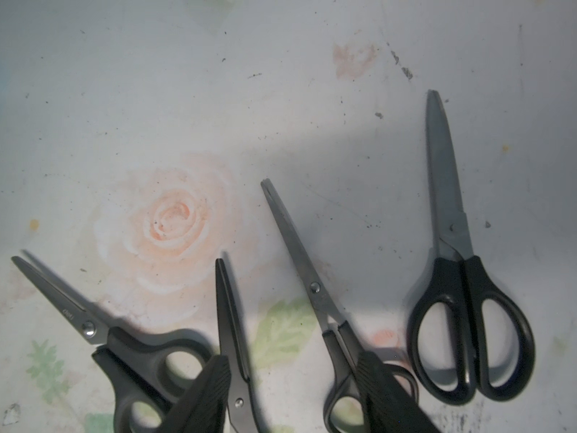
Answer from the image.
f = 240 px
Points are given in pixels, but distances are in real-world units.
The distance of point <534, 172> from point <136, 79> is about 26.5cm.
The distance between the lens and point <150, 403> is 13.5cm.
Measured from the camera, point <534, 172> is 15.6cm away.
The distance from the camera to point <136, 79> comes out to 16.4cm.
